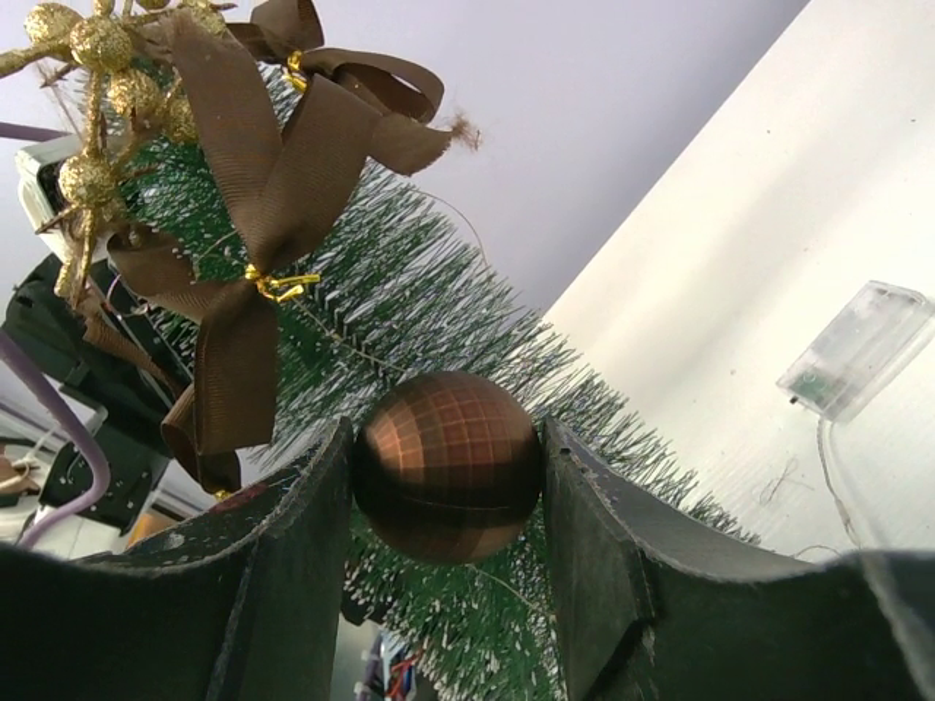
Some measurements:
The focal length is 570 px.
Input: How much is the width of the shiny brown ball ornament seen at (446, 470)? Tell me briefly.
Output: Around 0.042 m across.
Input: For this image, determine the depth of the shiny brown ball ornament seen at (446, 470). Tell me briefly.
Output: 0.120 m or so.
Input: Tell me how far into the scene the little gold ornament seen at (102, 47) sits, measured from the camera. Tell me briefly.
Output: It's 0.141 m away.
